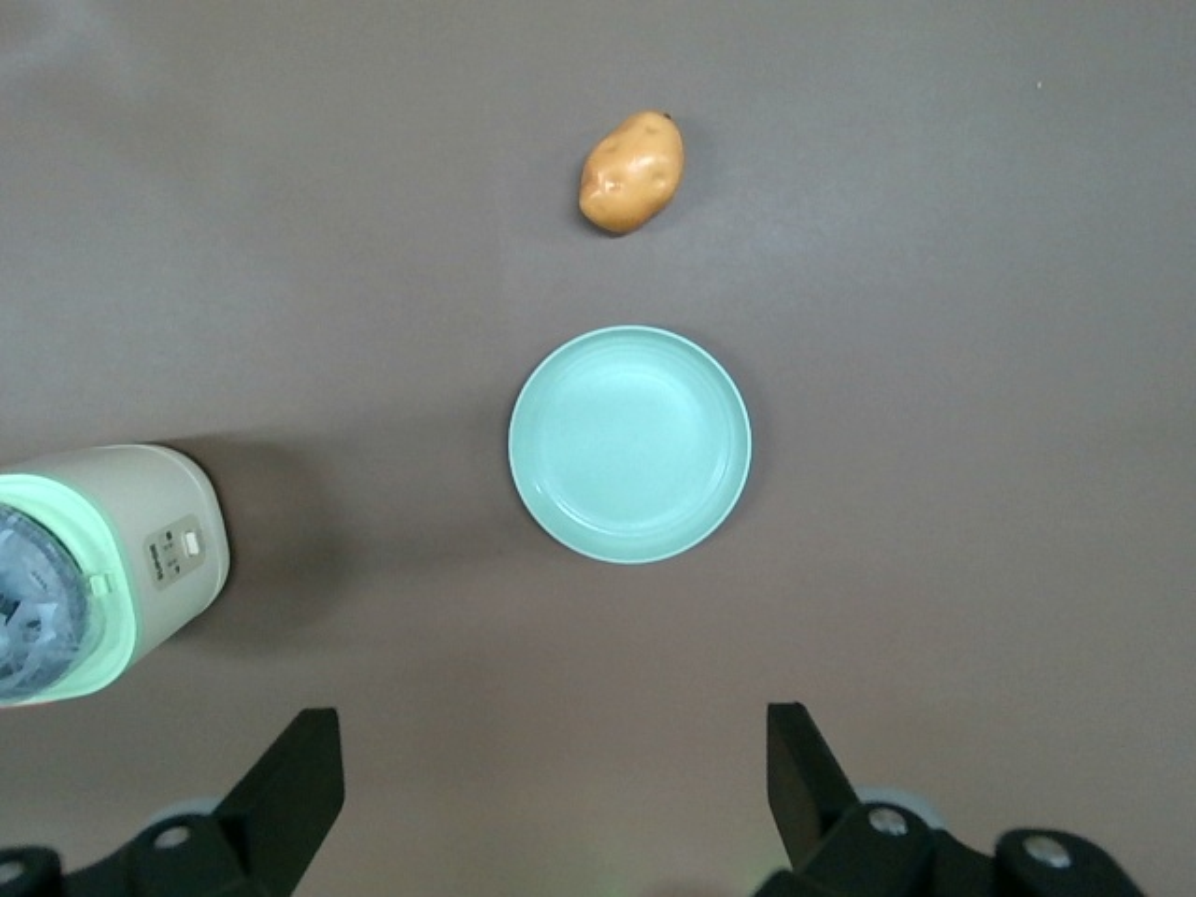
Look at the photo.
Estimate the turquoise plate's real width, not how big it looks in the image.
19.8 centimetres
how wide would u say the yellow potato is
6.6 centimetres
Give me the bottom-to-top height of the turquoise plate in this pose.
1.9 centimetres
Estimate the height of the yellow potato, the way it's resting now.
5.1 centimetres
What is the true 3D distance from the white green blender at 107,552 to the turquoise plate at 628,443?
38.3 centimetres
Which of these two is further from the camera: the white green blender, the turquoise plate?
the turquoise plate
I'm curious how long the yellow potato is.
9.2 centimetres
